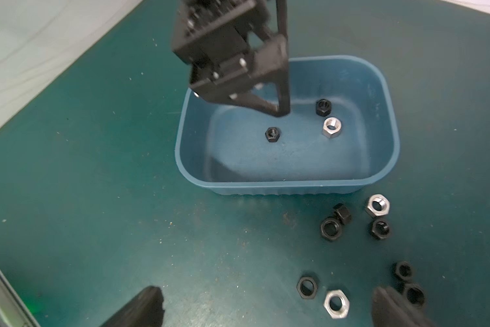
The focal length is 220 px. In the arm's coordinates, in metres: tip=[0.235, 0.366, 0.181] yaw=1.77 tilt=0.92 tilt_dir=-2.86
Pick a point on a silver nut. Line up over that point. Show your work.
Silver nut: at (340, 314)
Where the gripper would land: (278, 294)
Error right in the image ≈ 0.064 m
Error up in the image ≈ -0.017 m
Image right, in the arm's axes = (cos(yaw), sin(yaw)) = (cos(1.77), sin(1.77)) = (-0.198, 0.980)
Image up, in the arm's axes = (-sin(yaw), cos(yaw)) = (-0.980, -0.198)
Move = error right * image right + error up * image up = 0.064 * (-0.198, 0.980) + (-0.017) * (-0.980, -0.198) = (0.004, 0.066) m
Target = tip + move = (0.235, 0.366) + (0.004, 0.066) = (0.239, 0.432) m
Distance to move = sqrt(0.004^2 + 0.066^2) = 0.066 m
Lined up before the move (within 0.02 m)? 0.066 >= 0.02, so no
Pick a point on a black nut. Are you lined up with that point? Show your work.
Black nut: at (322, 106)
Where the gripper would land: (278, 294)
Error right in the image ≈ 0.072 m
Error up in the image ≈ 0.241 m
Image right, in the arm's axes = (cos(yaw), sin(yaw)) = (cos(1.77), sin(1.77)) = (-0.198, 0.980)
Image up, in the arm's axes = (-sin(yaw), cos(yaw)) = (-0.980, -0.198)
Move = error right * image right + error up * image up = 0.072 * (-0.198, 0.980) + 0.241 * (-0.980, -0.198) = (-0.250, 0.023) m
Target = tip + move = (0.235, 0.366) + (-0.250, 0.023) = (-0.015, 0.389) m
Distance to move = sqrt((-0.250)^2 + 0.023^2) = 0.251 m
Lined up (within 0.02 m)? 0.251 >= 0.02, so no
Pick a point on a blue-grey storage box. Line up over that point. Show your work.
Blue-grey storage box: at (229, 160)
Where the gripper would land: (278, 294)
Error right in the image ≈ -0.067 m
Error up in the image ≈ 0.162 m
Image right, in the arm's axes = (cos(yaw), sin(yaw)) = (cos(1.77), sin(1.77)) = (-0.198, 0.980)
Image up, in the arm's axes = (-sin(yaw), cos(yaw)) = (-0.980, -0.198)
Move = error right * image right + error up * image up = -0.067 * (-0.198, 0.980) + 0.162 * (-0.980, -0.198) = (-0.145, -0.098) m
Target = tip + move = (0.235, 0.366) + (-0.145, -0.098) = (0.090, 0.268) m
Distance to move = sqrt((-0.145)^2 + (-0.098)^2) = 0.175 m
Lined up before the move (within 0.02 m)? 0.175 >= 0.02, so no
